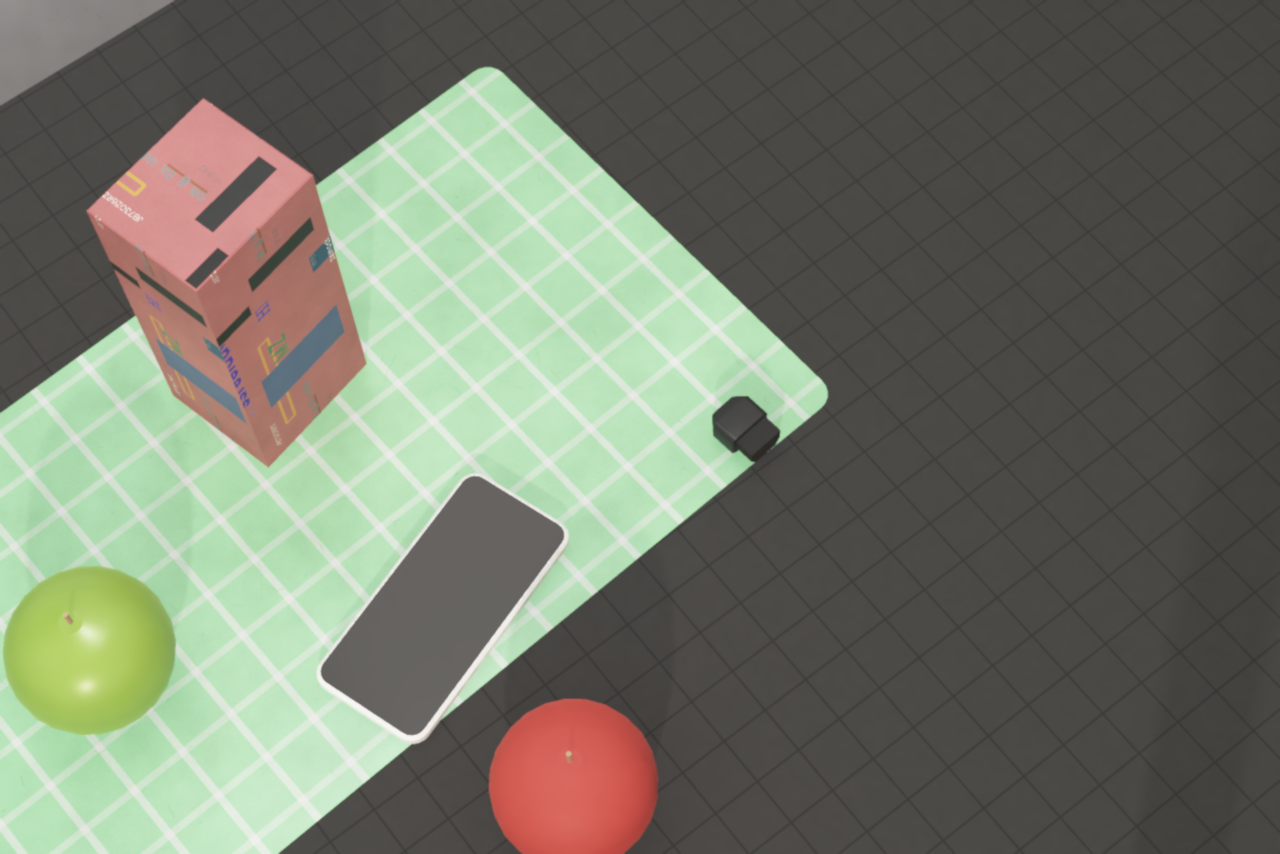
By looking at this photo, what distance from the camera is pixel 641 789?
105.5 centimetres

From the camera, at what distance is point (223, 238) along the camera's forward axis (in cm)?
103.5

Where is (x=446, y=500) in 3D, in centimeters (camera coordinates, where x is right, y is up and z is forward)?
(-10.2, -3.9, 117.9)

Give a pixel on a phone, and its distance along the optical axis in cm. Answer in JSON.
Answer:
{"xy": [443, 608], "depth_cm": 115.1}

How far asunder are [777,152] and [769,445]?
19.0 cm

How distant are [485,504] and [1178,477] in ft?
1.206

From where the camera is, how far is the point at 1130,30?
1.310 meters

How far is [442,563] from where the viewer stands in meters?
1.162

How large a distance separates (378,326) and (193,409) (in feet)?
0.363

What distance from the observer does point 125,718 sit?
3.599 feet

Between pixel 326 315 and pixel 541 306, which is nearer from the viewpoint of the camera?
pixel 326 315

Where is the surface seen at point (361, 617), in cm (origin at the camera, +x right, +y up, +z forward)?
(-14.4, -9.8, 115.0)

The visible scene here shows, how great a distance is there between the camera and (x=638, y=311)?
1235 mm

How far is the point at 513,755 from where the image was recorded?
1055mm

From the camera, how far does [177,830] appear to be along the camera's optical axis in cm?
111.1

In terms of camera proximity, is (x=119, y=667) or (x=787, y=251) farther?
(x=787, y=251)

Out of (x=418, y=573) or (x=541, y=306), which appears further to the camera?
(x=541, y=306)

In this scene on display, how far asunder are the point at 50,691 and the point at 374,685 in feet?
0.526
